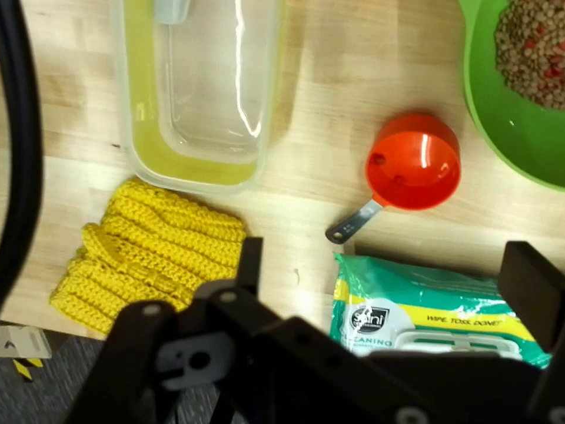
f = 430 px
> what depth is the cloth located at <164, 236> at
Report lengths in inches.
about 16.8 in
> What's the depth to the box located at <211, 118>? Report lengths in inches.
about 15.0 in
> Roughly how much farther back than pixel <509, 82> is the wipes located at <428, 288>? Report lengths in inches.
about 2.0 in
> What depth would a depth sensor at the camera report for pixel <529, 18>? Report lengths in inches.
about 11.6 in
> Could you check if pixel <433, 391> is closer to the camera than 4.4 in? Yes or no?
yes
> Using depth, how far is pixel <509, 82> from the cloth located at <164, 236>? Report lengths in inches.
about 13.0 in
